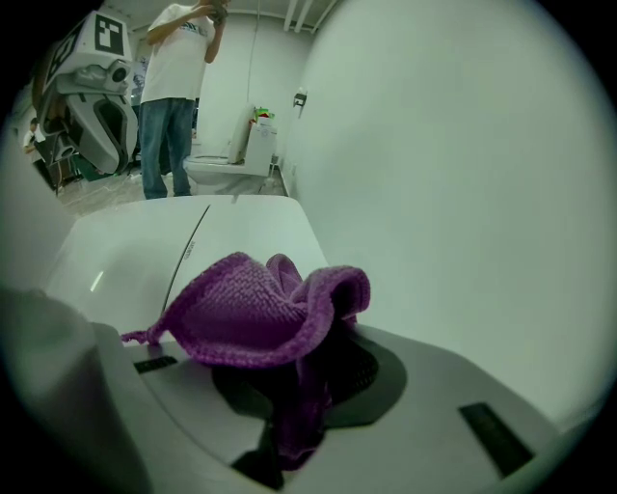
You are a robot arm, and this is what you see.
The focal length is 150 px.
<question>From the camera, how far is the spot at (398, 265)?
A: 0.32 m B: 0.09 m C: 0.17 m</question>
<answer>A</answer>
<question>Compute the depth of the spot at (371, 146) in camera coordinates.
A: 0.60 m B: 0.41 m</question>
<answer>B</answer>
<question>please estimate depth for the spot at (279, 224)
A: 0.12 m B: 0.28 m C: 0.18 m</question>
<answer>B</answer>
